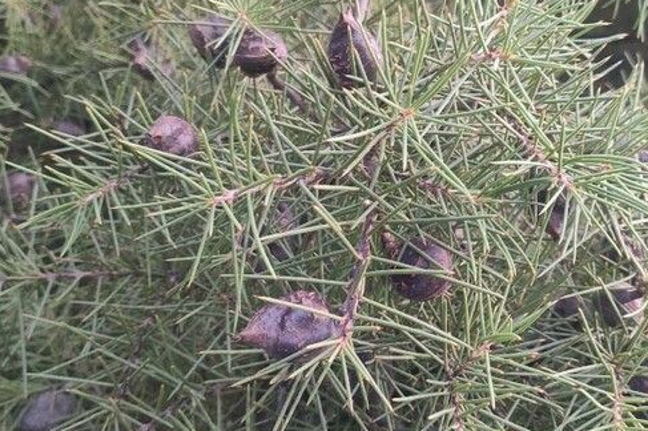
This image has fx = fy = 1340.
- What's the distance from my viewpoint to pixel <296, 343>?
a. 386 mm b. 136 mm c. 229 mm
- a.
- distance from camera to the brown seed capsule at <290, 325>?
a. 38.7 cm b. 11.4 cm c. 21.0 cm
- a.
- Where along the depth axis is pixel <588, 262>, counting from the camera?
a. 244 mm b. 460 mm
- b.
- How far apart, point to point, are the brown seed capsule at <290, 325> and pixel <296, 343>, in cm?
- 0.6 cm.
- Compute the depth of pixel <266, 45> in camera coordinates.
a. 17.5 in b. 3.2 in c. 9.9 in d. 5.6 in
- a.
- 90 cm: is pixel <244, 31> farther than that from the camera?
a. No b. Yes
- a.
